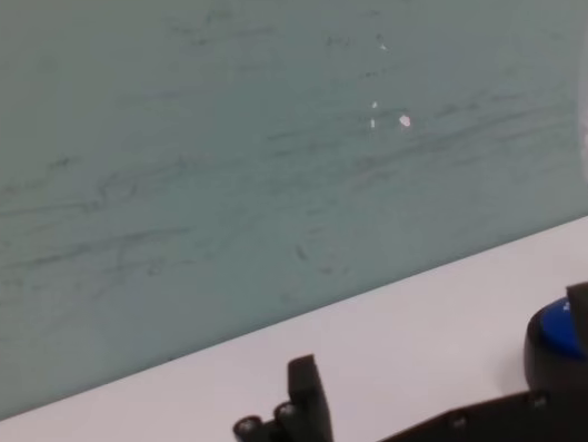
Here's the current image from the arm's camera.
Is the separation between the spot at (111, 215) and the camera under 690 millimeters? yes
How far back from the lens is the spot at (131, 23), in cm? 44.8 centimeters
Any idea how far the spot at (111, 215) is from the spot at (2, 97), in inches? 4.1 inches
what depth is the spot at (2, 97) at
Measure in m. 0.435 meters
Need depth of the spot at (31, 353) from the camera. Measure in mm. 477 millimeters
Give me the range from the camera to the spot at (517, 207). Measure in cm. 56.3 centimeters
